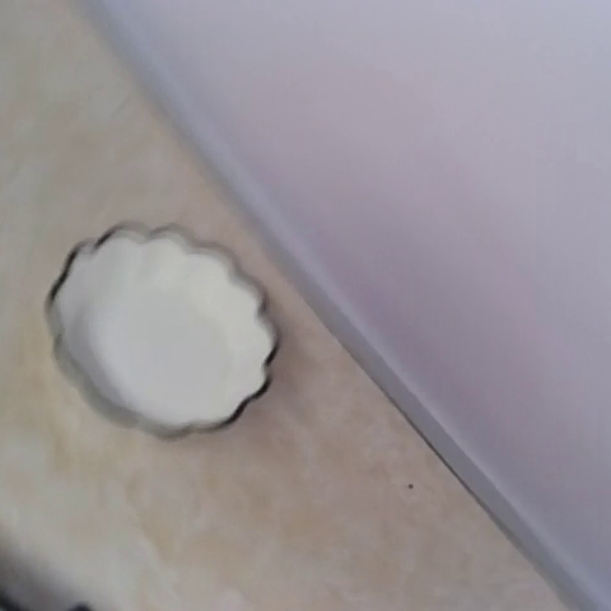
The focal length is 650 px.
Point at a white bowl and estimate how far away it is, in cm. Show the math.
Location: (166, 337)
Edges: (77, 246), (240, 409)
Apparent size = √((240 - 77)² + (409 - 246)²) = 231 px
True size ≈ 13.8 cm
Distance = focal length × true size / apparent size = 650 × 13.8 / 231 = 38.8 cm
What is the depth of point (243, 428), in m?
0.413
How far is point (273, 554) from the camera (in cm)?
37.4
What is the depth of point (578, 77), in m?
0.377
